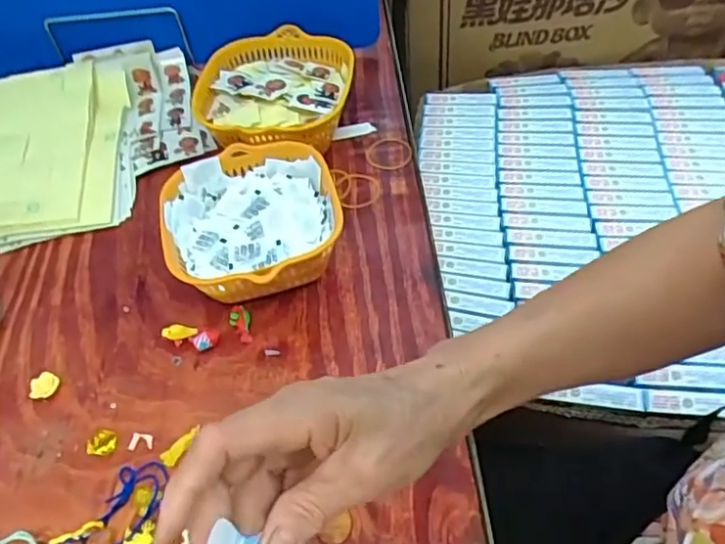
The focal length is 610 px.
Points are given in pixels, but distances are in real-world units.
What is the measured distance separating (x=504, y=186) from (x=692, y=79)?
321mm

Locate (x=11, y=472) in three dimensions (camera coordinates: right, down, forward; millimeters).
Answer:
(-244, 139, 423)

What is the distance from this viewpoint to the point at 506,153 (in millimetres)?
725

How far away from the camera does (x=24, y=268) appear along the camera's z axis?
53.6 cm

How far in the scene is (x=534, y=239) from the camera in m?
0.641

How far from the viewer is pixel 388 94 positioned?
0.651 m

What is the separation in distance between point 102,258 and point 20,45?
312 mm

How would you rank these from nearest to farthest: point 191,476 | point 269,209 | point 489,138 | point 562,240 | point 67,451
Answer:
1. point 191,476
2. point 67,451
3. point 269,209
4. point 562,240
5. point 489,138

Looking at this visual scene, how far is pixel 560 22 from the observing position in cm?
78.8

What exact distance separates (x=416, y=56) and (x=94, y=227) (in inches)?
20.27

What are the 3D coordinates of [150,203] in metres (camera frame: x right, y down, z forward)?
(-0.200, -0.065, 0.574)

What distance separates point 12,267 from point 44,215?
5.4 cm

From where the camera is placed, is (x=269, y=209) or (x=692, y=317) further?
(x=269, y=209)

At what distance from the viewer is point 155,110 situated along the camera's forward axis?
2.104 ft

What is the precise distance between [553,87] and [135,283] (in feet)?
1.900

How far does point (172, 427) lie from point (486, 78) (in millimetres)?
609

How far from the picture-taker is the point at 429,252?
0.511 meters

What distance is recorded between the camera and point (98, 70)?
649 millimetres

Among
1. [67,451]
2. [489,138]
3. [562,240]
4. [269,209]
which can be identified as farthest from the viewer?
[489,138]

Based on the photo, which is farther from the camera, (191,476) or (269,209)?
(269,209)

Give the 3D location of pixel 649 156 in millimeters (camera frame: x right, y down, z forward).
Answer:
(334, -135, 707)

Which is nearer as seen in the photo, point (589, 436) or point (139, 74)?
point (589, 436)

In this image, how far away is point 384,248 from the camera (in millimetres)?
525
